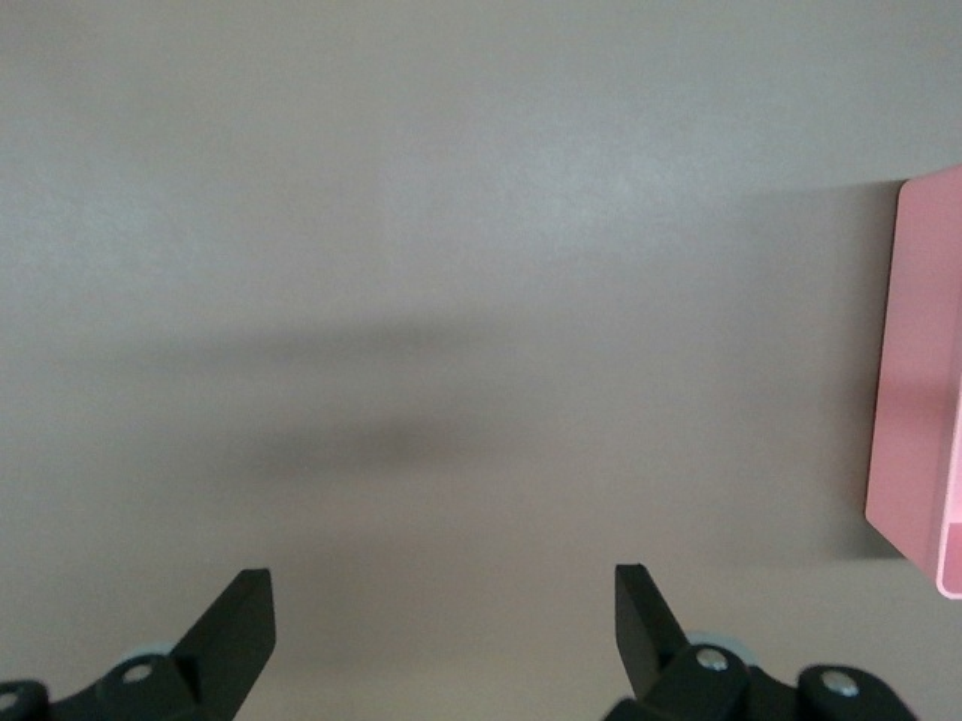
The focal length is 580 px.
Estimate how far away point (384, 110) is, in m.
0.467
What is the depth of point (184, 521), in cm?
54.3
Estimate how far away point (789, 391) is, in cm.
50.4
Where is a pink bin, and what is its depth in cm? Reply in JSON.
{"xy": [913, 506], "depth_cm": 45.5}
